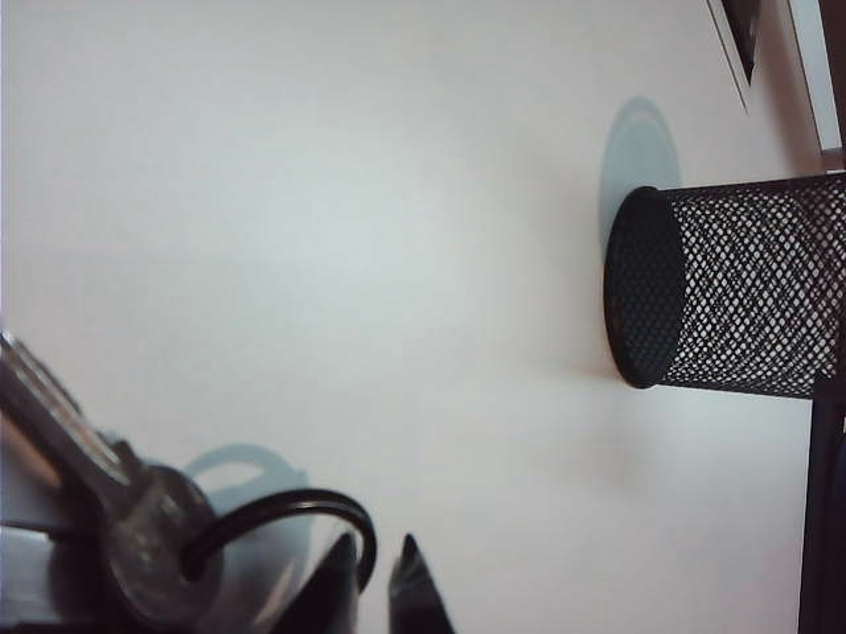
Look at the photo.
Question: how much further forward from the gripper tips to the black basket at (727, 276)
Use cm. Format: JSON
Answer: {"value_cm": 14.3}

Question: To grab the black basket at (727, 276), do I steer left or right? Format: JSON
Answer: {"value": "right"}

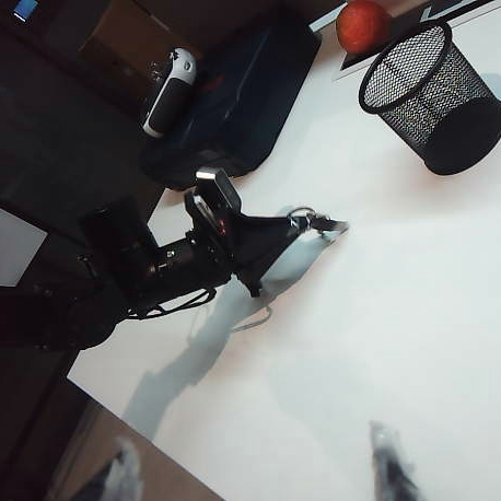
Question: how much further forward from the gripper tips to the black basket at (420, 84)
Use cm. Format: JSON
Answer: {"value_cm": 33.6}

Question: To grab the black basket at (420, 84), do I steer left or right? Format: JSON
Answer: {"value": "right"}

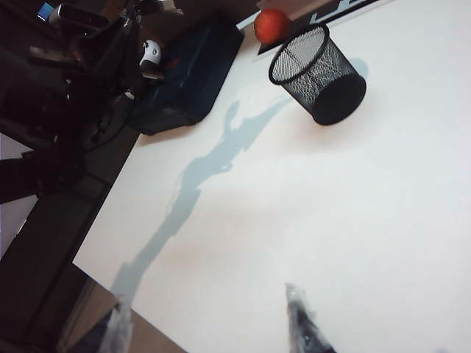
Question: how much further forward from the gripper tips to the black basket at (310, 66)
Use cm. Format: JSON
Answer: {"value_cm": 33.7}

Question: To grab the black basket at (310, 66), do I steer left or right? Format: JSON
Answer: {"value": "right"}

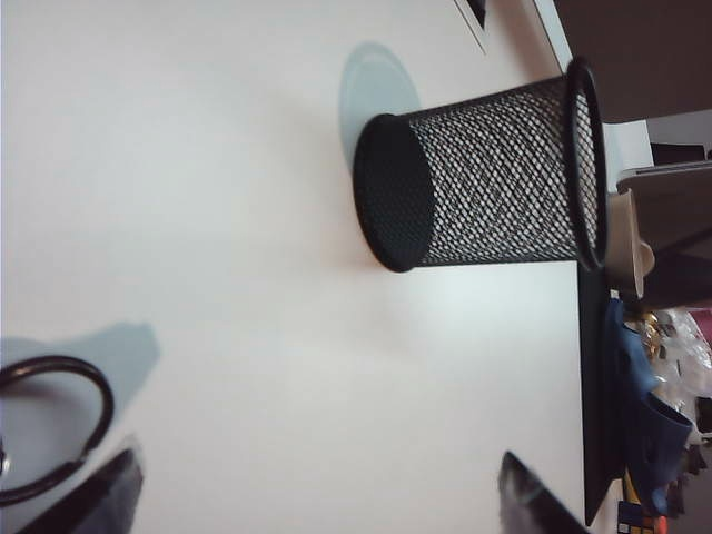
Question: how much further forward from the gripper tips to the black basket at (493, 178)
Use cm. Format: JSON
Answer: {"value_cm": 14.8}

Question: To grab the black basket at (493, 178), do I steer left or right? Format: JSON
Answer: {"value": "right"}

